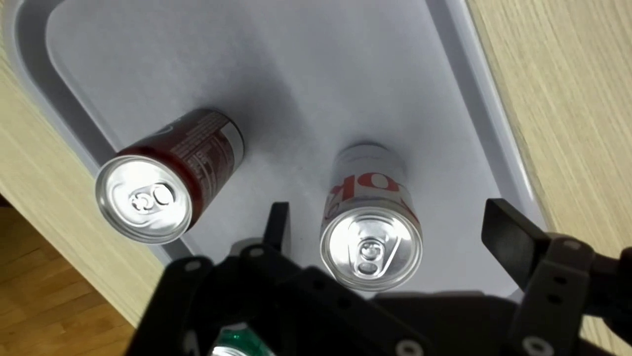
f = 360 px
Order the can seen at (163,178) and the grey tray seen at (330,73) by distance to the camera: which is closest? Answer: the can
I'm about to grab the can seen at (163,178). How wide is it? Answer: 5.2 cm
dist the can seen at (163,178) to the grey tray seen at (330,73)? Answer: 13.7 cm
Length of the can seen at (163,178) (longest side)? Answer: 10.8 cm
